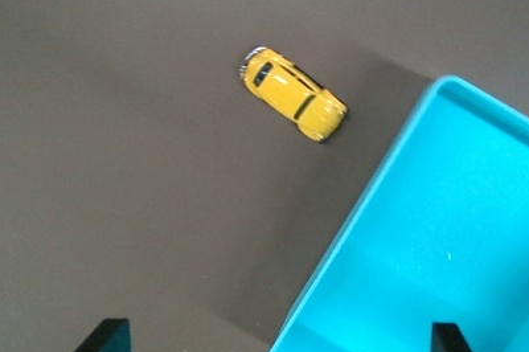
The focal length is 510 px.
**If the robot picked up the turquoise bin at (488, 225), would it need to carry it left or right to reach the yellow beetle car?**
left

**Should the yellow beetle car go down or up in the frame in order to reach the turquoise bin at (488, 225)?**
down

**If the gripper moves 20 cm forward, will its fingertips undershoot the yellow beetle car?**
yes

